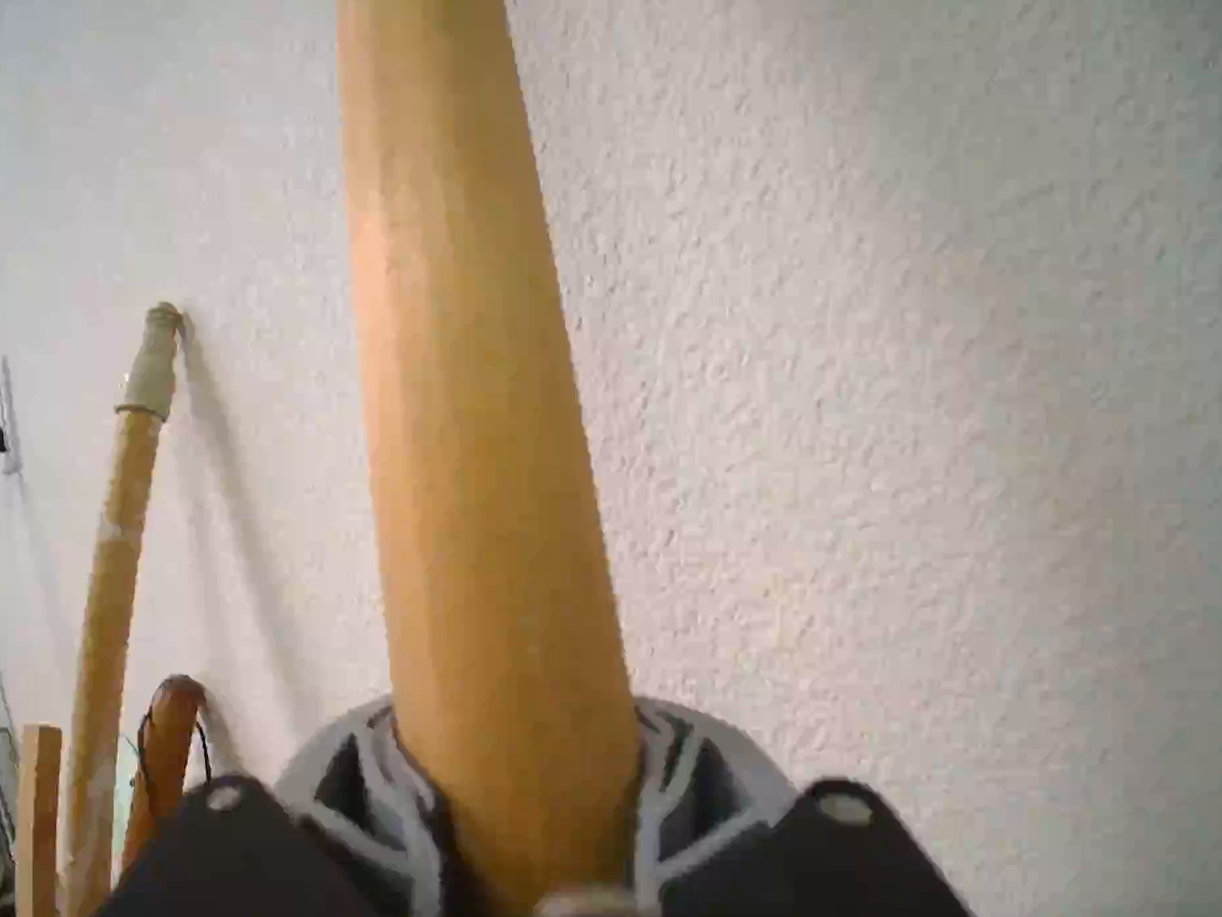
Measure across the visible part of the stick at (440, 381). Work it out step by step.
Real size ≈ 3.1 cm
Endpoints: (362, 395), (571, 359)
Size in pixels = sqrt((571 - 362)^2 + (395 - 359)^2) = 212 px
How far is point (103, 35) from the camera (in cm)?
41.6
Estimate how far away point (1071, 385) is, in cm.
14.9
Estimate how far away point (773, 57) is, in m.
0.179
